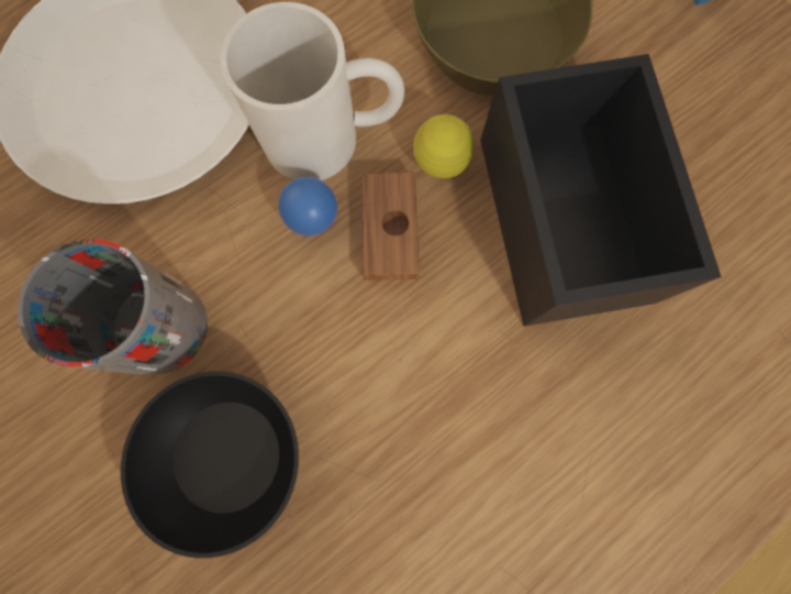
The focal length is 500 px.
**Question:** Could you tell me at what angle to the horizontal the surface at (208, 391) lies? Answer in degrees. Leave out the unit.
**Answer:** 57

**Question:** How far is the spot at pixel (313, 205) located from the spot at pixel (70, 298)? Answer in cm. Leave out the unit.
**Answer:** 15

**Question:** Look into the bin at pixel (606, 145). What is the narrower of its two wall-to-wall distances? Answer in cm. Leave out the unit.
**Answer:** 8

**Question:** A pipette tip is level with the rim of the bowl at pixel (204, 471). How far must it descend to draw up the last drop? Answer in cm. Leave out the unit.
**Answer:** 3

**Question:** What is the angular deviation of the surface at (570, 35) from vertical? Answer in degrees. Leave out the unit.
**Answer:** 24

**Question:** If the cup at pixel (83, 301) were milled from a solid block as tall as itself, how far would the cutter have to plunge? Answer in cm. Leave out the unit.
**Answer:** 8

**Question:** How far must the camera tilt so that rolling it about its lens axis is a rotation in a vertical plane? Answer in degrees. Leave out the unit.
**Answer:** 78

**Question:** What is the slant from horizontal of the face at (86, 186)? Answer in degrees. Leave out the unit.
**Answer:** 28

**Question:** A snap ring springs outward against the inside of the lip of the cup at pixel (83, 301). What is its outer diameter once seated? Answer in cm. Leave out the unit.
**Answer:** 6

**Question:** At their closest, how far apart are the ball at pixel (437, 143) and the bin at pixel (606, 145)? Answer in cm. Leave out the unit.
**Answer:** 1

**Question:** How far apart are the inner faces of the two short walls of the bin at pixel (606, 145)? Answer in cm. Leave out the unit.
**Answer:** 13

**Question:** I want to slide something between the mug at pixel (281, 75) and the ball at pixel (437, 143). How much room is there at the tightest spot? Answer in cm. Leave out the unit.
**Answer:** 2

